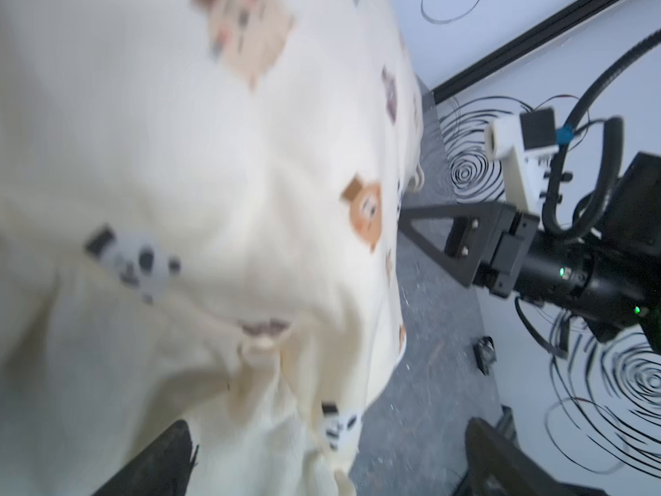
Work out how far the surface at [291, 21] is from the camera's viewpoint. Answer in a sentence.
The range from the camera to the surface at [291, 21] is 10.3 cm.

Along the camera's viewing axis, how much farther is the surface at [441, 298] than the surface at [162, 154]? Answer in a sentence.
Taking the surface at [162, 154] as the reference, the surface at [441, 298] is farther away by 37.6 cm.

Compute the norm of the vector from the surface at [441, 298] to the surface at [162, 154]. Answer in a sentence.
Taking depth into account, the surface at [441, 298] and the surface at [162, 154] are 44.6 cm apart.

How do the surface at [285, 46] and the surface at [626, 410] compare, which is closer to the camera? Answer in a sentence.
Depth-wise, of the surface at [285, 46] and the surface at [626, 410], the nearer is the surface at [285, 46].

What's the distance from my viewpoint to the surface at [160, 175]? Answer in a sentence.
From the lens, the surface at [160, 175] is about 8.5 cm away.

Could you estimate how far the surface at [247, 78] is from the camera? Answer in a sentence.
Along the camera's viewing axis, the surface at [247, 78] is 9.4 cm out.

